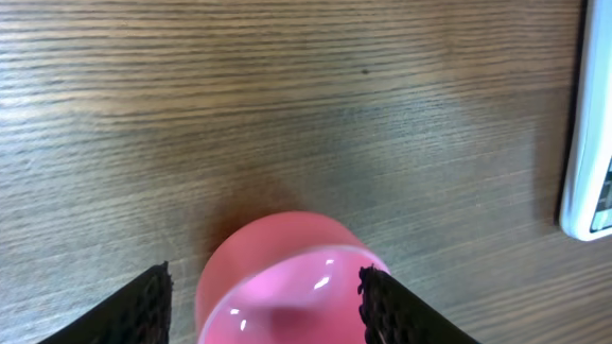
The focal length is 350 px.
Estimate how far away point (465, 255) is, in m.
0.19
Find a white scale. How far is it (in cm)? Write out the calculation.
Pixel: (587, 193)
Edges: (586, 24), (586, 240)
Size in the image = 240 - 24 = 216 px
Real size ≈ 12.0 cm
Distance = focal length · real size / size in the image = 350 · 12.0 / 216 = 19.4 cm
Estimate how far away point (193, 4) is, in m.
0.12
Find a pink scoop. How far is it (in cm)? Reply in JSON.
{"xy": [278, 302], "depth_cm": 15.0}
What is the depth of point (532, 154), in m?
0.19
